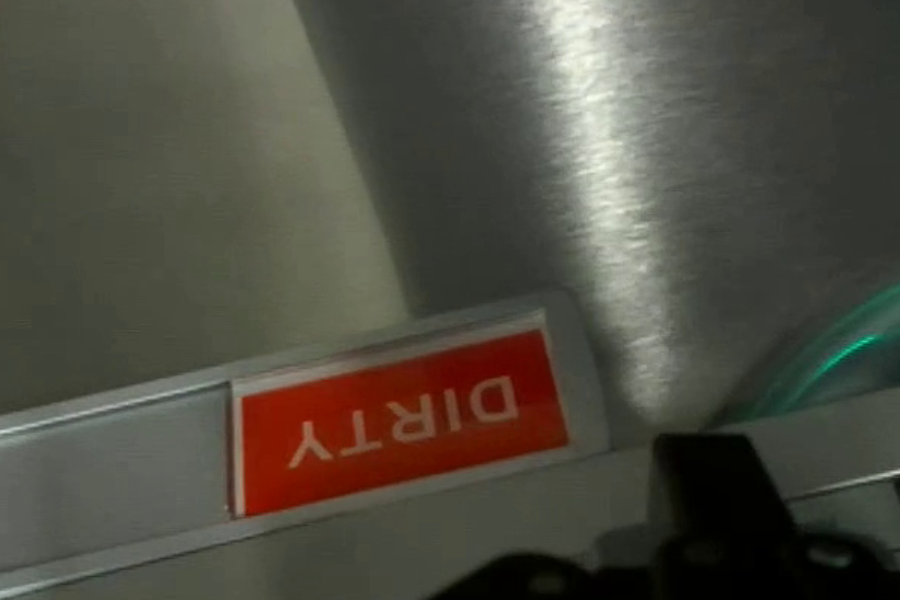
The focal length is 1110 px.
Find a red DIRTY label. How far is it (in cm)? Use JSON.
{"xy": [345, 431], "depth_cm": 25.7}
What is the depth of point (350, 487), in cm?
24.7
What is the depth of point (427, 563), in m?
0.226
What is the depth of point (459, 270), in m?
0.290
